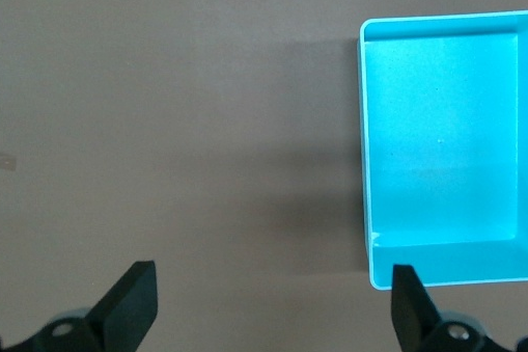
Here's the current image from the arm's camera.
The fingertips would draw even with the blue box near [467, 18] after a forward move of 31.0cm.
To point right at the blue box, I need to shift 20.0cm right and 15.0cm up.
